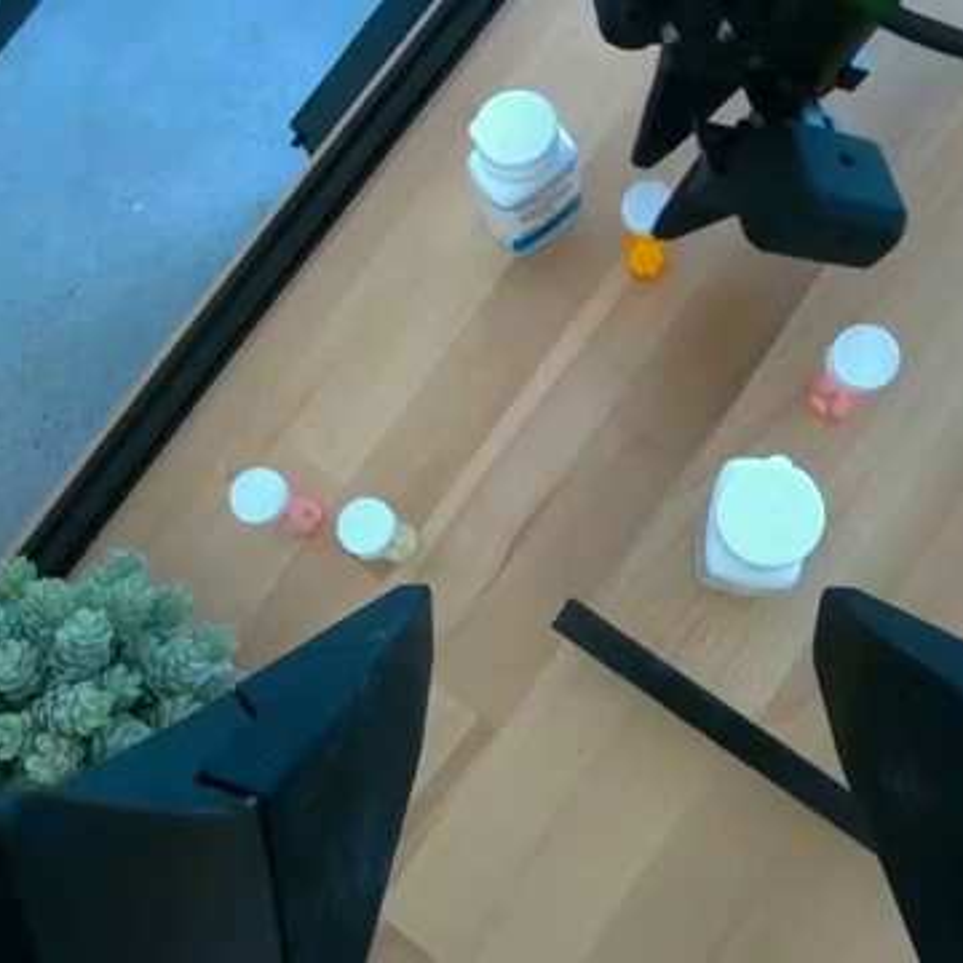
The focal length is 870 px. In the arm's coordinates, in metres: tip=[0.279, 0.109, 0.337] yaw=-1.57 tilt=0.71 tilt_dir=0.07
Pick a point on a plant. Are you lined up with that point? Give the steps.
Plant: at (62, 667)
Spot straight below the gripper: (606, 774)
Offset right in the picture ≈ -0.210 m
Offset up in the picture ≈ 0.033 m
Picture right, in the arm's axes = (cos(yaw), sin(yaw)) = (cos(-1.57), sin(-1.57)) = (0.001, -1.000)
Picture up, in the arm's axes = (-sin(yaw), cos(yaw)) = (1.000, 0.001)
Move = offset right × picture right + offset up × picture up = -0.210 × (0.001, -1.000) + 0.033 × (1.000, 0.001) = (0.033, 0.210) m
Target = tip + move = (0.279, 0.109) + (0.033, 0.210) = (0.312, 0.319) m
Length of the move = √(0.033² + 0.210²) = 0.213 m
Lined up (within 0.02 m)? 0.213 ≥ 0.02, so no
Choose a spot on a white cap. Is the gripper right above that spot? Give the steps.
White cap: at (769, 517)
Spot straight below the gripper: (606, 774)
Offset right in the picture ≈ 0.060 m
Offset up in the picture ≈ 0.081 m
Picture right, in the arm's axes = (cos(yaw), sin(yaw)) = (cos(-1.57), sin(-1.57)) = (0.001, -1.000)
Picture up, in the arm's axes = (-sin(yaw), cos(yaw)) = (1.000, 0.001)
Move = offset right × picture right + offset up × picture up = 0.060 × (0.001, -1.000) + 0.081 × (1.000, 0.001) = (0.081, -0.060) m
Target = tip + move = (0.279, 0.109) + (0.081, -0.060) = (0.360, 0.049) m
Length of the move = √(0.081² + (-0.060)²) = 0.101 m
Lined up (within 0.02 m)? 0.101 ≥ 0.02, so no
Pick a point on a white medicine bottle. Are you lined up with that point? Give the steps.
White medicine bottle: at (525, 164)
Spot straight below the gripper: (606, 774)
Offset right in the picture ≈ -0.032 m
Offset up in the picture ≈ 0.264 m
Picture right, in the arm's axes = (cos(yaw), sin(yaw)) = (cos(-1.57), sin(-1.57)) = (0.001, -1.000)
Picture up, in the arm's axes = (-sin(yaw), cos(yaw)) = (1.000, 0.001)
Move = offset right × picture right + offset up × picture up = -0.032 × (0.001, -1.000) + 0.264 × (1.000, 0.001) = (0.264, 0.032) m
Target = tip + move = (0.279, 0.109) + (0.264, 0.032) = (0.543, 0.141) m
Length of the move = √(0.264² + 0.032²) = 0.266 m
Lined up (within 0.02 m)? 0.266 ≥ 0.02, so no
